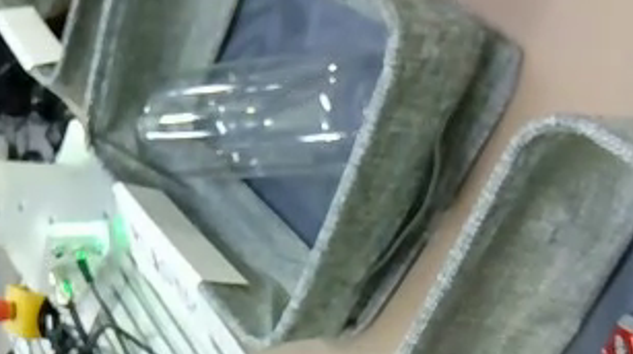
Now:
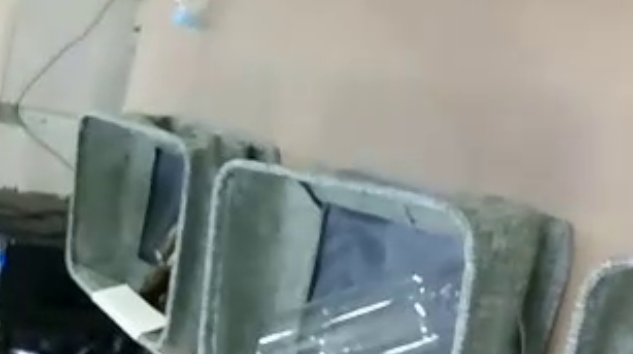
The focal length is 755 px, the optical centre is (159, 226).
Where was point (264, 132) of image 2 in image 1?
out of view
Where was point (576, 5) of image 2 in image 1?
out of view
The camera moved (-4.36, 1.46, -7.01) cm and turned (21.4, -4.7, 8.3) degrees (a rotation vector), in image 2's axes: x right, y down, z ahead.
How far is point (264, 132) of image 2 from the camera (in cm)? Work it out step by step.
In image 1: out of view, so can't triangulate
Depth ≈ 78.8 cm
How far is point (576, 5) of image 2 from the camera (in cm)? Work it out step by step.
In image 1: out of view, so can't triangulate
Depth ≈ 46.3 cm
